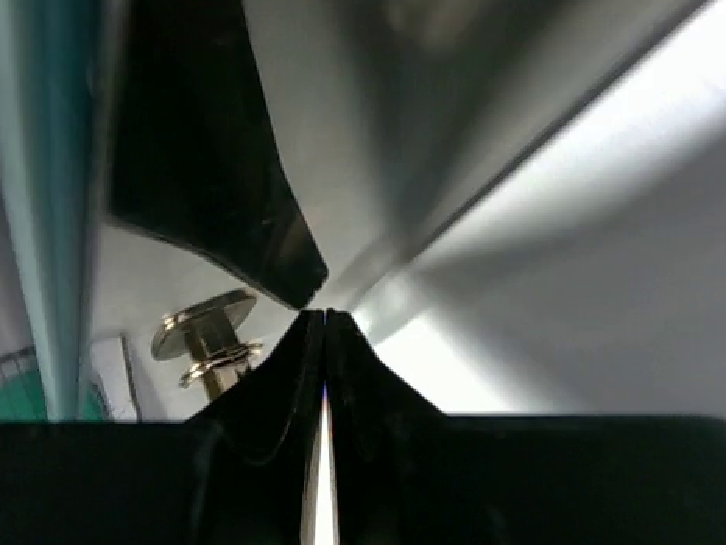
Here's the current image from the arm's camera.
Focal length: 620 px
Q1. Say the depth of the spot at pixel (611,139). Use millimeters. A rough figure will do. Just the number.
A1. 104

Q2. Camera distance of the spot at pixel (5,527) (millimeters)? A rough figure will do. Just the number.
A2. 30

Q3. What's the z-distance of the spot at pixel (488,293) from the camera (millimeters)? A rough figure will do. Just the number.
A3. 142

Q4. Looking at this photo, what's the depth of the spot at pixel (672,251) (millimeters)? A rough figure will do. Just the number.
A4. 103

